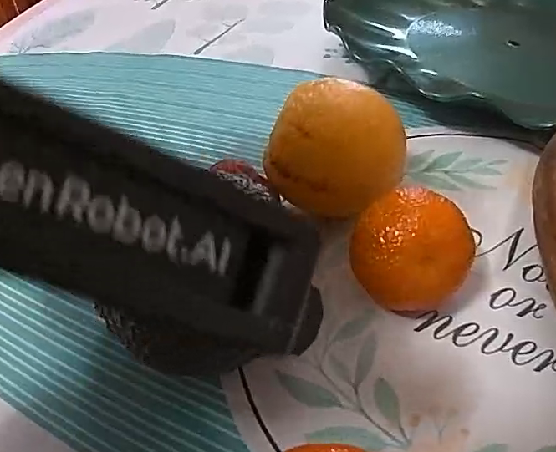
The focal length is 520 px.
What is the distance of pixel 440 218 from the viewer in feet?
0.50

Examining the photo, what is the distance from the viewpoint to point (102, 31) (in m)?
0.40

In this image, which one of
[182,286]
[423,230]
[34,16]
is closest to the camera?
[182,286]

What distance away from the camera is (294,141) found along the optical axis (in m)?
0.17

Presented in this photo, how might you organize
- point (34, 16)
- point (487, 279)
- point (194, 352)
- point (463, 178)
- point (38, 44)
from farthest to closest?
1. point (34, 16)
2. point (38, 44)
3. point (463, 178)
4. point (487, 279)
5. point (194, 352)

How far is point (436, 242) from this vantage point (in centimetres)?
14.8

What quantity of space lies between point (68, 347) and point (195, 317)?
132mm

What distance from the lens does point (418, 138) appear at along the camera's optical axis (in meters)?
0.24

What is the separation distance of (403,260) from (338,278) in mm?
38

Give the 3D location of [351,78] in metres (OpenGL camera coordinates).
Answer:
(0.039, 0.085, -0.280)

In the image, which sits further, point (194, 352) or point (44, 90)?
point (44, 90)

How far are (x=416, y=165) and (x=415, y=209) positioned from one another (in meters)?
0.07

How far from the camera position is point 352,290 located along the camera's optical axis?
0.582 feet

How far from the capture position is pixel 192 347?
4.90 inches

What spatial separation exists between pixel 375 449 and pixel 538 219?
0.331 ft

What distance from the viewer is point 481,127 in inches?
9.42

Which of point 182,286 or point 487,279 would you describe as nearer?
point 182,286

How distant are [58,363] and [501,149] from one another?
0.21 m

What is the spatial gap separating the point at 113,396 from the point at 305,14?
0.30 m

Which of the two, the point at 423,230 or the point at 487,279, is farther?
the point at 487,279

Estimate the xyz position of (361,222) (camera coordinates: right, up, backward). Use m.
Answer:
(0.026, 0.001, -0.160)

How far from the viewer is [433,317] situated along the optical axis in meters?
0.17

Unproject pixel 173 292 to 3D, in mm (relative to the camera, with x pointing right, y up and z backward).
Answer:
(-14, -8, -66)
